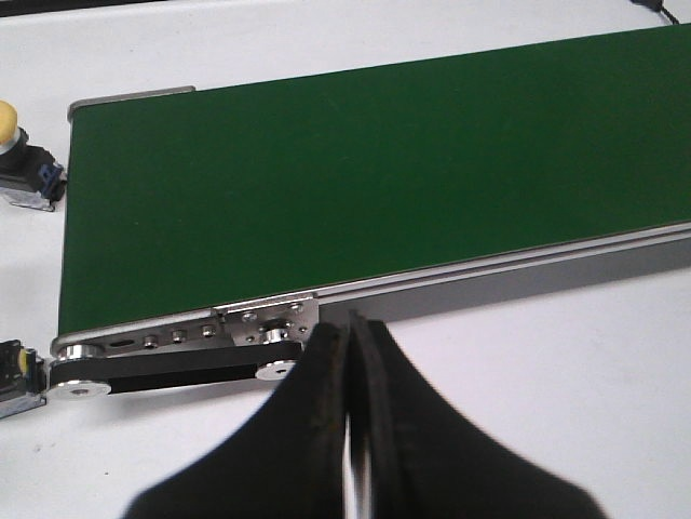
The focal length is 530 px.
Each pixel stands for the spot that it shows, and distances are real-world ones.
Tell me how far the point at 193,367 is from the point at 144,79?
0.276 m

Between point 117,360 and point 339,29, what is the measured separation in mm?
344

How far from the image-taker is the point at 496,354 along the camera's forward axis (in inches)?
13.03

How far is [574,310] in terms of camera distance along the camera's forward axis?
0.346 metres

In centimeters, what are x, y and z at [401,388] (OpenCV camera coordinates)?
(0.8, 2.4, 8.2)

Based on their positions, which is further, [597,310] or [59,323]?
[597,310]

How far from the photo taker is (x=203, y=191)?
0.302 m

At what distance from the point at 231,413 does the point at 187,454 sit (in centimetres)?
3.1

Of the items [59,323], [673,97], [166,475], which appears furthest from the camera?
[673,97]

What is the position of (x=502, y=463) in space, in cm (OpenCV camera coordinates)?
(1.8, 2.6, 6.2)

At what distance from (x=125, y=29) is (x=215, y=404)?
342 millimetres

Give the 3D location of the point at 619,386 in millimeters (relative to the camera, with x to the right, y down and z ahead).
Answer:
(164, 91, 322)

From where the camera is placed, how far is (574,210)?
299 millimetres

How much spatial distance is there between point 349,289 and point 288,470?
0.218m

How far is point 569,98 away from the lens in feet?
1.118

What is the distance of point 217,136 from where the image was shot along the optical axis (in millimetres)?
322

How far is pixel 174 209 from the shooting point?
296 millimetres

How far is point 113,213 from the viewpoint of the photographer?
0.294m

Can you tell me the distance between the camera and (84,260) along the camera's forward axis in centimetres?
28.0

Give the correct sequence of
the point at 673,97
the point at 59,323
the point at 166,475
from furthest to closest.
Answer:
the point at 673,97 > the point at 166,475 > the point at 59,323

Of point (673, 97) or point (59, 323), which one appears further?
point (673, 97)

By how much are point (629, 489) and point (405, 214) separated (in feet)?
0.640

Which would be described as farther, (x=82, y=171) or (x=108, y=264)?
(x=82, y=171)
